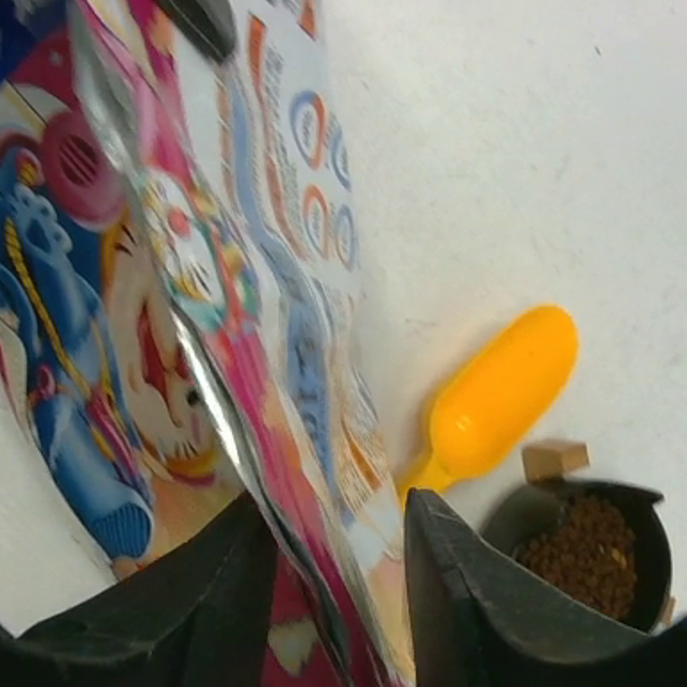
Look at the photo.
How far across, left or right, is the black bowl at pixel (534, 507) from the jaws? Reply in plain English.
The lateral move that lines the hand up with the black bowl at pixel (534, 507) is 11.5 cm right.
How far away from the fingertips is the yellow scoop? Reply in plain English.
The distance from the fingertips to the yellow scoop is 28.9 cm.
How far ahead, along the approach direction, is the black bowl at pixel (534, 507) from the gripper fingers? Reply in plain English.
Along the tool axis, the black bowl at pixel (534, 507) sits beyond the tool tip by 15.5 cm.
